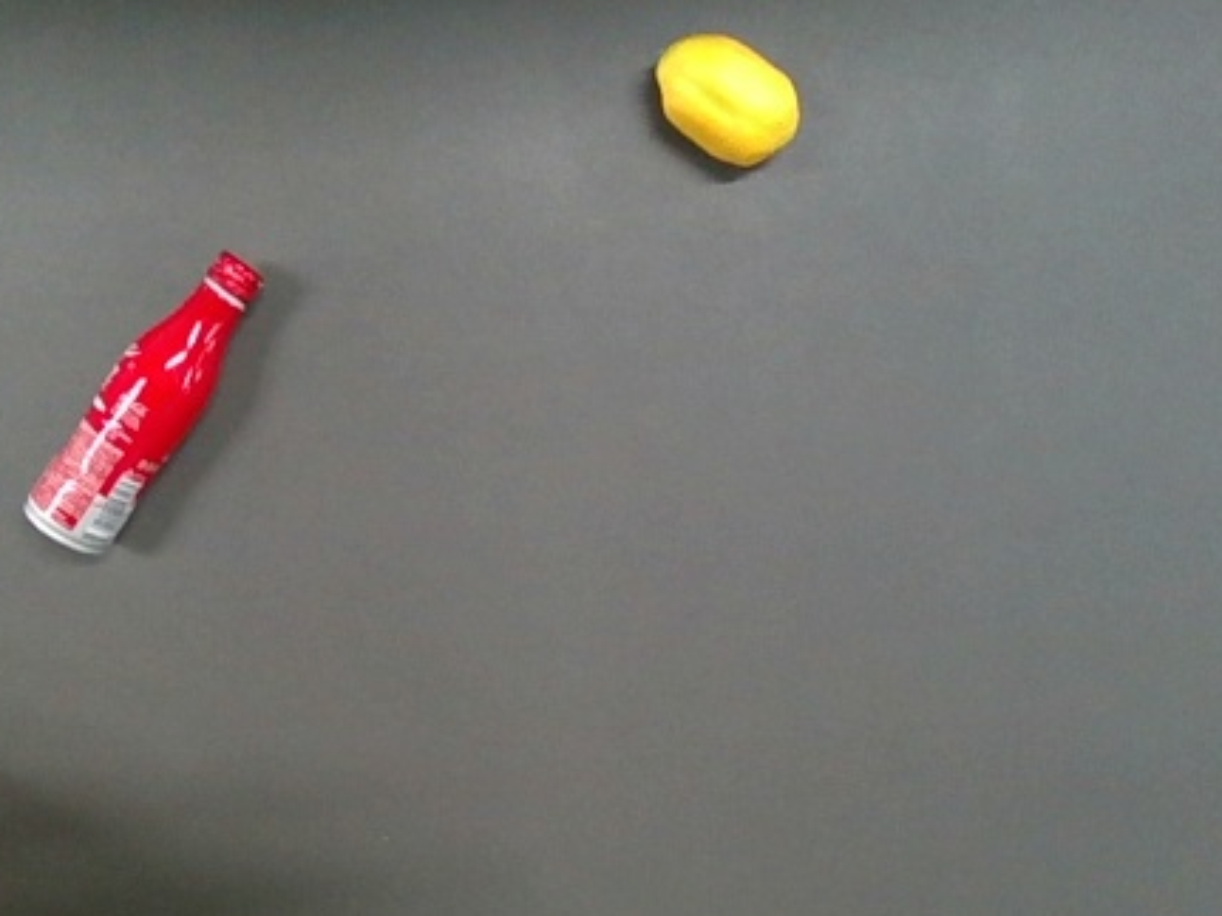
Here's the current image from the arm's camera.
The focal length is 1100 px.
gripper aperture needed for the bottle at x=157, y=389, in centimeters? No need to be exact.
5 centimeters
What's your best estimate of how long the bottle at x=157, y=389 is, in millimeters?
190 millimeters
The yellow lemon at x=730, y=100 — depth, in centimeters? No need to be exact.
57 centimeters
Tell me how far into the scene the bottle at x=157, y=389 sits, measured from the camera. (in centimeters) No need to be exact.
60 centimeters
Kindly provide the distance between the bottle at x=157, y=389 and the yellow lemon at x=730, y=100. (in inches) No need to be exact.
14 inches
